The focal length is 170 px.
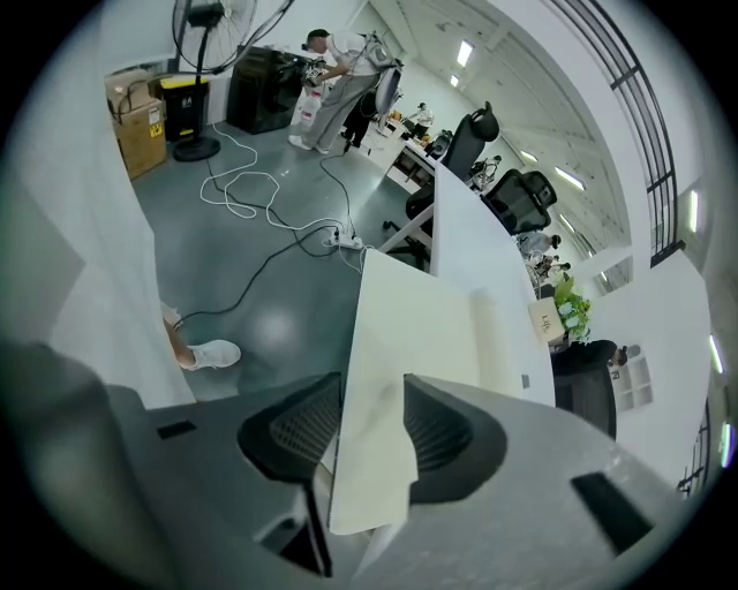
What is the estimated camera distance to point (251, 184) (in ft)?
3.181

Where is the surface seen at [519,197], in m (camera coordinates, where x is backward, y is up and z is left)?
(-0.935, 0.669, -1.088)

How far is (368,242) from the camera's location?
1312 mm

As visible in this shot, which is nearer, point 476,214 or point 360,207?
point 476,214

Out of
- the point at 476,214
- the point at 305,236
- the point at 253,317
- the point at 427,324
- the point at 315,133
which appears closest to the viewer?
the point at 427,324

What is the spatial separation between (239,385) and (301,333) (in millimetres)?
362

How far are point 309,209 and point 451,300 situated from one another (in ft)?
4.108

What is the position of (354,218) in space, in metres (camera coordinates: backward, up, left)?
(-1.355, 0.583, 0.125)

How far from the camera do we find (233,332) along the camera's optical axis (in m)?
0.632

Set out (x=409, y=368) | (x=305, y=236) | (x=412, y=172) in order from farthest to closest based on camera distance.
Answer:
(x=412, y=172) > (x=305, y=236) > (x=409, y=368)

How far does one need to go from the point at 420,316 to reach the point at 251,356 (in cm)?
78.7

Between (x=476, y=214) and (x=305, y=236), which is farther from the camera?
(x=305, y=236)

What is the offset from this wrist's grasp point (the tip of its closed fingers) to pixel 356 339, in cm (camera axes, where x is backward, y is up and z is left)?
(-0.6, 2.0, 0.2)

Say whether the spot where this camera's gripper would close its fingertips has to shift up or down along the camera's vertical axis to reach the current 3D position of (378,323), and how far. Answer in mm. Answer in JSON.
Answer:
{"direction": "up", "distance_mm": 28}

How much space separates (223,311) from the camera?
25.12 inches

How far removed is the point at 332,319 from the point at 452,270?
0.763m

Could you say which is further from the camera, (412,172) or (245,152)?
(412,172)

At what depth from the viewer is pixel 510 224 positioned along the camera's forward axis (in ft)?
3.721

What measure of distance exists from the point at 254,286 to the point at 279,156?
51.55 inches

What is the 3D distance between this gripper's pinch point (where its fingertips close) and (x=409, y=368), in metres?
0.039

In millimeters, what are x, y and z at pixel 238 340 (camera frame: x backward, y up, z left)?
(-631, -223, 572)

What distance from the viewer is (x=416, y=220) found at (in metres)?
0.799

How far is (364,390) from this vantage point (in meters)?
0.100

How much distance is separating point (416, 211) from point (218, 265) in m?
1.182

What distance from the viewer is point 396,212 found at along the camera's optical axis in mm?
1747

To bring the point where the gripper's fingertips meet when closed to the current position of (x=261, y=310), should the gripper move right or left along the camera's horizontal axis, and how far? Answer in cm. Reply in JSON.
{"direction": "left", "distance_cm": 50.4}

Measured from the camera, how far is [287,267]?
0.890m
